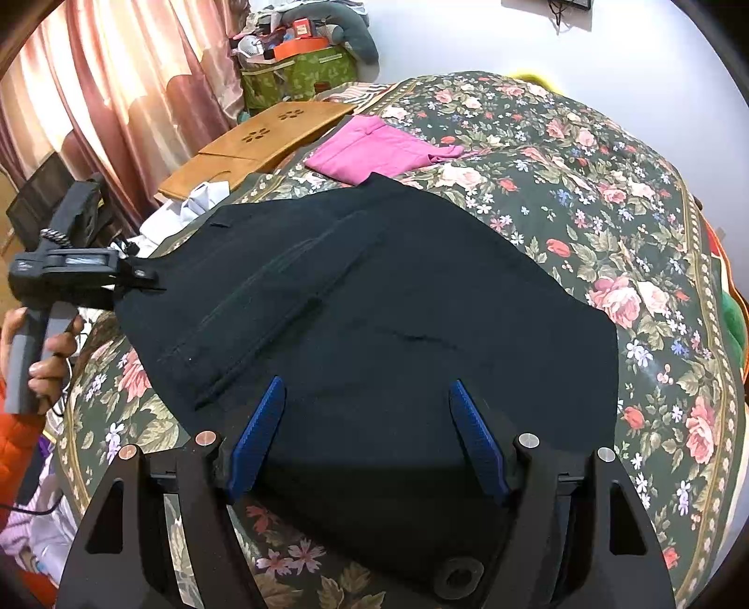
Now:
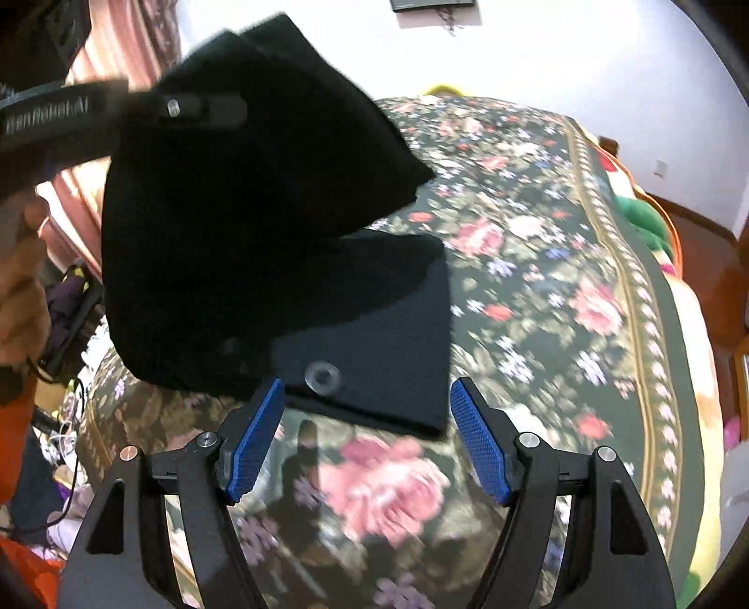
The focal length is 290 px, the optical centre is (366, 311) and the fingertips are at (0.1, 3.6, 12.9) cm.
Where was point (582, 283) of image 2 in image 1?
[697, 400]
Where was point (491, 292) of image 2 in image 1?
[630, 387]
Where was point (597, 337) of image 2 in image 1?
[695, 465]
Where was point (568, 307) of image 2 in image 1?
[684, 426]
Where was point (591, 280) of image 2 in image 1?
[704, 399]
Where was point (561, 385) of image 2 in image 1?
[663, 515]
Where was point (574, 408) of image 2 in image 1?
[664, 538]
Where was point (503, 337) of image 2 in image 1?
[636, 454]
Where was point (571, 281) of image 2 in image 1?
[691, 396]
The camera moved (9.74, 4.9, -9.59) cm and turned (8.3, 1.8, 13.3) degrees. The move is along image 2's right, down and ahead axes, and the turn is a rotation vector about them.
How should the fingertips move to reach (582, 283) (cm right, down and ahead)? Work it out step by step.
In image 1: (697, 400)
Lens distortion: too large to triangulate
Depth by eye ≈ 20.3 cm
Right of the camera ≈ 19.1 cm
Down from the camera ≈ -2.5 cm
From the fingertips = (right, down, depth) - fingertips = (19.1, -2.5, 20.3) - (0.1, 3.6, 12.9) = (19.0, -6.1, 7.4) cm
Between the fingers? no
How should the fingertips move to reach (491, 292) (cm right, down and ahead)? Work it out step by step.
In image 1: (630, 387)
Lens distortion: too large to triangulate
Depth by eye ≈ 24.4 cm
Right of the camera ≈ 11.2 cm
Down from the camera ≈ -1.7 cm
From the fingertips = (right, down, depth) - fingertips = (11.2, -1.7, 24.4) - (0.1, 3.6, 12.9) = (11.1, -5.3, 11.5) cm
Between the fingers? no
